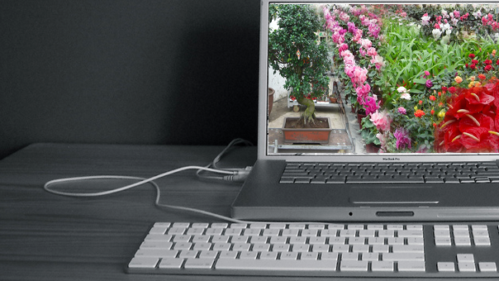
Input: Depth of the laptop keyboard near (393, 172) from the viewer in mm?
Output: 1199 mm
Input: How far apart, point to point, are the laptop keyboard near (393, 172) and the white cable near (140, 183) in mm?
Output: 310 mm
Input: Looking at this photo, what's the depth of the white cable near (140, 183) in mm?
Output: 1197 mm
